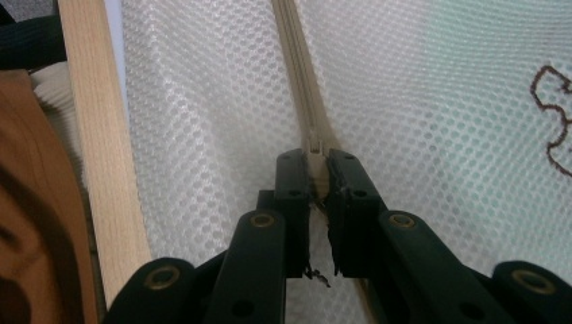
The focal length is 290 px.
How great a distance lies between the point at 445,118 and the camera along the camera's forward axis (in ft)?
0.434

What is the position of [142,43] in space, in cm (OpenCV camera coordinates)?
(-6.6, -5.4, 13.5)

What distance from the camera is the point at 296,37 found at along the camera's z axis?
12.6 cm

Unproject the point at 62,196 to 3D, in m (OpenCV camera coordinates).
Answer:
(-0.126, 0.020, 0.164)

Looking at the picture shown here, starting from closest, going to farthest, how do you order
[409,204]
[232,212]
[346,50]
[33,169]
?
[232,212], [409,204], [346,50], [33,169]

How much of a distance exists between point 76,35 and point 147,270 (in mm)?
144

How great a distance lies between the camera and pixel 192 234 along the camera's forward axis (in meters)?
0.108

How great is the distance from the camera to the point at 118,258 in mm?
127

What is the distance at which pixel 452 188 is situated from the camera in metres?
0.126

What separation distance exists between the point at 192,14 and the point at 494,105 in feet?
0.483

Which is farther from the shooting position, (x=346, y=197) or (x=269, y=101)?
(x=269, y=101)

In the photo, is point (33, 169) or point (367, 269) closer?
point (367, 269)

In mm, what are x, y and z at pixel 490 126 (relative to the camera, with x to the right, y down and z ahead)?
(92, -16, 130)

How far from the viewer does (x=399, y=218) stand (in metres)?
0.072

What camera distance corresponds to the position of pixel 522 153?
0.127 m

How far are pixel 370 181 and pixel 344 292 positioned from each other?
1.48 inches

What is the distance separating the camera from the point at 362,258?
7.8 cm

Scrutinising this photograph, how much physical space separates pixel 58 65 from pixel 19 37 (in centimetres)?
6.9

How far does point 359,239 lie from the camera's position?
76mm

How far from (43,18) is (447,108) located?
1.049 feet

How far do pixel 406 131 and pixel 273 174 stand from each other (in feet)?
0.219

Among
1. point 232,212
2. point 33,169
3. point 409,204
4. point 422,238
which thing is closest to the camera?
point 422,238

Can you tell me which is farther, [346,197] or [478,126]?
[478,126]
